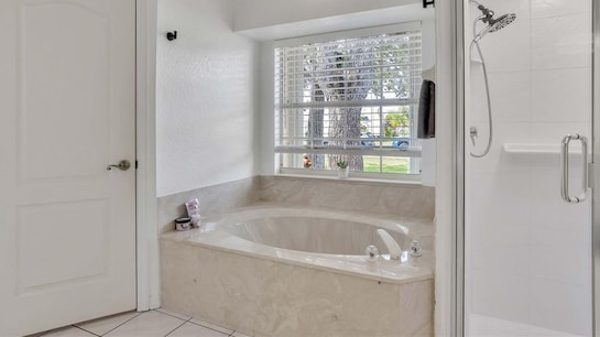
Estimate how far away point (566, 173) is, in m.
1.89
